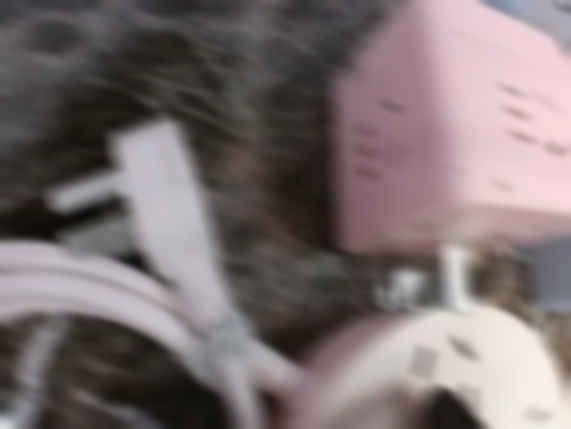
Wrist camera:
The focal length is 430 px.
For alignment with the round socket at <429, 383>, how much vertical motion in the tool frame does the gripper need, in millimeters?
up: 2
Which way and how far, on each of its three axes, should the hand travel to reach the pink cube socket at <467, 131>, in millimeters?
right: 29; up: 61; forward: 21
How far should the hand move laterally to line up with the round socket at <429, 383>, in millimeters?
right: 25
